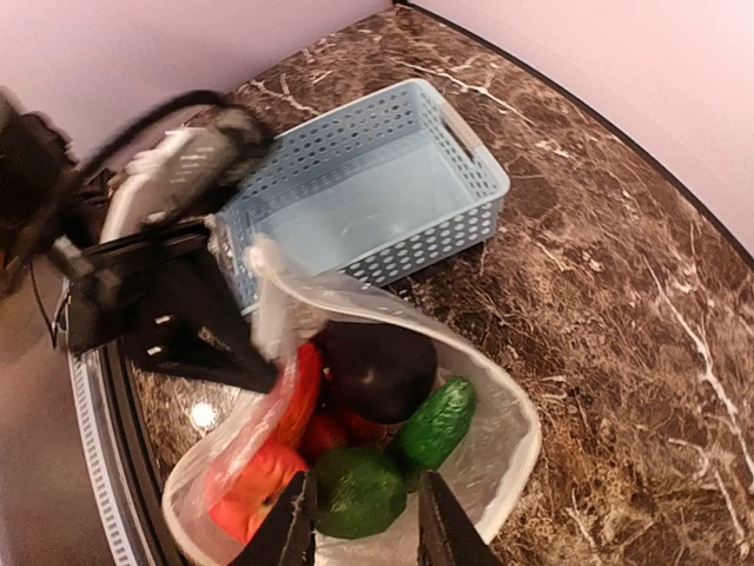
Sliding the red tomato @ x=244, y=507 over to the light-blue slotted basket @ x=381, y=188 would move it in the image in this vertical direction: up.
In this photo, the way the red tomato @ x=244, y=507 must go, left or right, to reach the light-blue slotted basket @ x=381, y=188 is right.
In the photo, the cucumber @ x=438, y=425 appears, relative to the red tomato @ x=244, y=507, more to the right.
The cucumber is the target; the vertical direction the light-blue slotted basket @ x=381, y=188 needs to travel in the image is down.
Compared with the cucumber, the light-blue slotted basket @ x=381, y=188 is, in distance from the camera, farther.
